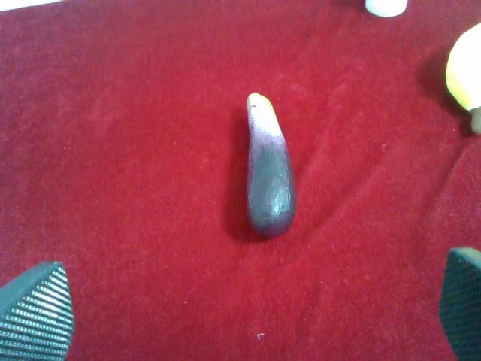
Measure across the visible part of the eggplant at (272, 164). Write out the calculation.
Physical size: about 3.7 cm
Edge pixels: (248, 164), (290, 164)
Size in the image = 290 - 248 = 42 px
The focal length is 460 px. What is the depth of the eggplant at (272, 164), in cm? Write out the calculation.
Depth = focal length * physical size / size in the image = 460 * 3.7 / 42 = 40.5 cm
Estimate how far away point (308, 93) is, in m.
0.49
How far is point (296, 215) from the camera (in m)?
0.41
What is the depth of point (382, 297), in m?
0.37
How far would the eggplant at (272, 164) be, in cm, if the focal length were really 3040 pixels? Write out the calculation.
Depth = focal length * physical size / size in the image = 3040 * 3.7 / 42 = 267.8 cm
